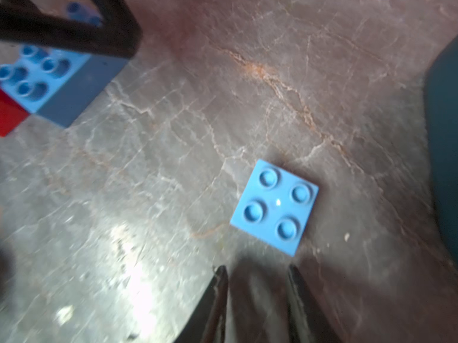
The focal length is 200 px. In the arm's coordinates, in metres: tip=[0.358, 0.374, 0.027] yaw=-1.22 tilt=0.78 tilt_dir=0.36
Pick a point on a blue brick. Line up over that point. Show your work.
Blue brick: at (271, 214)
Where the gripper would land: (251, 274)
Offset right in the image ≈ 0.010 m
Offset up in the image ≈ 0.026 m
Image right, in the arm's axes = (cos(yaw), sin(yaw)) = (cos(-1.22), sin(-1.22)) = (0.344, -0.939)
Image up, in the arm's axes = (-sin(yaw), cos(yaw)) = (0.939, 0.344)
Move = offset right × image right + offset up × image up = 0.010 × (0.344, -0.939) + 0.026 × (0.939, 0.344) = (0.028, 0.000) m
Goal = tip + move = (0.358, 0.374) + (0.028, 0.000) = (0.386, 0.374) m
Length of the move = √(0.028² + 0.000²) = 0.028 m
Lined up to begin with (within 0.02 m)? 0.028 ≥ 0.02, so no
